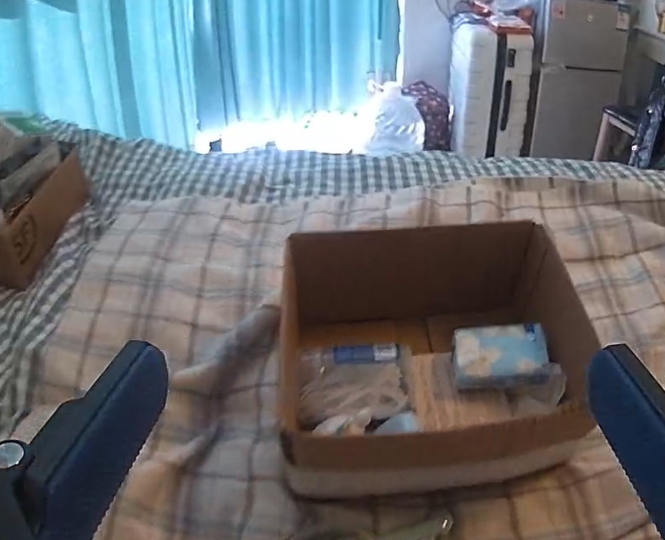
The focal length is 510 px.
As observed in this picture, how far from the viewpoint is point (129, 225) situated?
0.589m

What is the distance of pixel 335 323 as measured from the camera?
482 millimetres

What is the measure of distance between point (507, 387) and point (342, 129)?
6.307ft

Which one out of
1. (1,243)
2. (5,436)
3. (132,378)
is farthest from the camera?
(1,243)

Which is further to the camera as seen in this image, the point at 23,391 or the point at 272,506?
the point at 23,391

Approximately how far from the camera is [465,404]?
1.245ft

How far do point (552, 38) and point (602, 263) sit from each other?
1.630 metres

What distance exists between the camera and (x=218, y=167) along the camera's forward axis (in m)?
0.716

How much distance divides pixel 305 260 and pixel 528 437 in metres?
0.229

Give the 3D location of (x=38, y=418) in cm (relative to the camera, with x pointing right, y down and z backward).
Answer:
(-25.1, 13.4, -37.5)

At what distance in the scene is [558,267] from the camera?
15.17 inches

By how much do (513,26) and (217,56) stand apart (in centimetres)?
134.9

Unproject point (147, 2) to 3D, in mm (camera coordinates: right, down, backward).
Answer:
(-654, -886, -1499)

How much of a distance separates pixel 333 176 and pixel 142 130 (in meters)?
1.201

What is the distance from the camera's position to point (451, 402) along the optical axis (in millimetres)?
381

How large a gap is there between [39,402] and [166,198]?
13.03 inches

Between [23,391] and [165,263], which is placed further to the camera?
[165,263]

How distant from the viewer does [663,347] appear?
0.418m

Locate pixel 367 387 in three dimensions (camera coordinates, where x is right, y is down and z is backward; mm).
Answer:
(25, 88, -376)

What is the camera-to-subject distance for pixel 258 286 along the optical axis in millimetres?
516

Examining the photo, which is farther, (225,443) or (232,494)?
(225,443)

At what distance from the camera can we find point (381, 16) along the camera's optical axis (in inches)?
86.45

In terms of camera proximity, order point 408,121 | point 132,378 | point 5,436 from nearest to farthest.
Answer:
point 132,378 < point 5,436 < point 408,121
